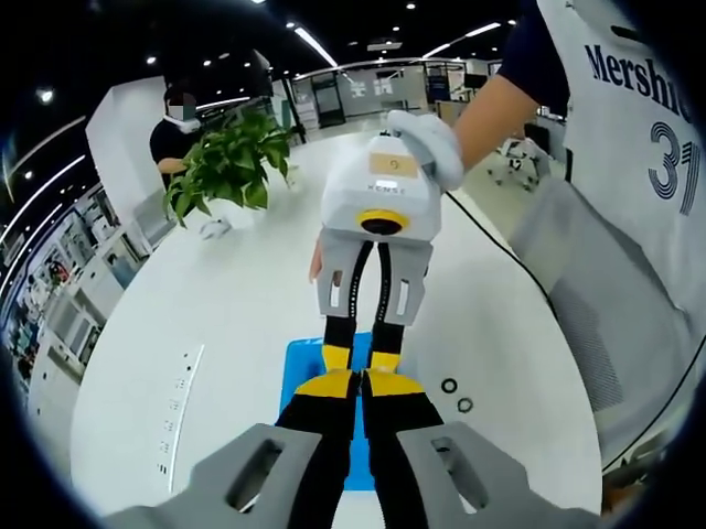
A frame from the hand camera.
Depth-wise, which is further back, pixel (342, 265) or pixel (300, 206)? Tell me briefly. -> Between pixel (342, 265) and pixel (300, 206), the object deeper in the scene is pixel (300, 206).
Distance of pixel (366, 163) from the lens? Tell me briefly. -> Pixel (366, 163) is at a depth of 0.114 m.
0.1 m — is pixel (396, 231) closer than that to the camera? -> No
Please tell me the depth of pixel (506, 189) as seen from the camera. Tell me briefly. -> The camera is separated from pixel (506, 189) by 2.041 m.
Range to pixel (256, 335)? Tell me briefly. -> Pixel (256, 335) is at a depth of 0.338 m.
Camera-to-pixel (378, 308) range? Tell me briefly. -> The camera is separated from pixel (378, 308) by 0.172 m.
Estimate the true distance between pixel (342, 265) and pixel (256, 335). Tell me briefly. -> Measured point to point, pixel (342, 265) and pixel (256, 335) are 0.249 m apart.
